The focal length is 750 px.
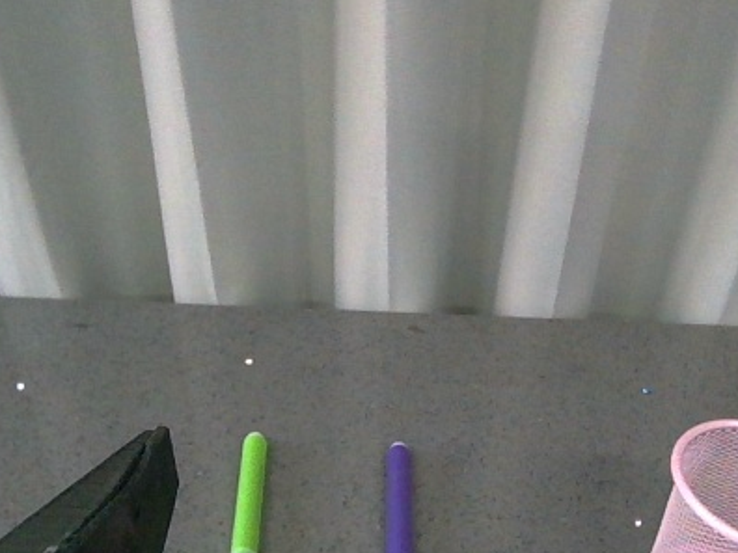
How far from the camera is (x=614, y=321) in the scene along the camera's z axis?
0.668 m

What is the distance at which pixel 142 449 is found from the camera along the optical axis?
9.1 cm

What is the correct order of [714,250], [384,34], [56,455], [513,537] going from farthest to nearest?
[714,250] → [384,34] → [56,455] → [513,537]

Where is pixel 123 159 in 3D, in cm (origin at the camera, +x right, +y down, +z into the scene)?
(-20.8, -9.9, 64.4)

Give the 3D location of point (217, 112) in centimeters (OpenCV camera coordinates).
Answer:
(-11.7, -12.6, 58.4)

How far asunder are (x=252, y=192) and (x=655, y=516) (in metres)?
0.400

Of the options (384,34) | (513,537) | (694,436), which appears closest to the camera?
(694,436)

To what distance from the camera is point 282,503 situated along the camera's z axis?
1.518 feet

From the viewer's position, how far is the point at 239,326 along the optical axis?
2.106ft

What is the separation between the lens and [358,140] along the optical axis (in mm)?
591

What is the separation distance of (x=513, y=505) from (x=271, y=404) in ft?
0.626

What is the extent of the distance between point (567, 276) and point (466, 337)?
0.104 meters

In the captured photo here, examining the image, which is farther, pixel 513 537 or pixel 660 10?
pixel 660 10

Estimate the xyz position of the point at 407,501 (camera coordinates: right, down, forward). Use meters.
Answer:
(0.024, 0.139, 0.454)

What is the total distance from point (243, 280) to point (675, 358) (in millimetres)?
381

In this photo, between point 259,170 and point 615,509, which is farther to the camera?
point 259,170

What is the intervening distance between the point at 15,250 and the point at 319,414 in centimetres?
31.2

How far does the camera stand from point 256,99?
1.978 ft

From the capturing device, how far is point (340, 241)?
25.56 inches

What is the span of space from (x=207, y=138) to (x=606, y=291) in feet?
1.235

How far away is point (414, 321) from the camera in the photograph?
658mm

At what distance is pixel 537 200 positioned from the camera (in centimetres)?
60.9

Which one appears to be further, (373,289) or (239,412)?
(373,289)
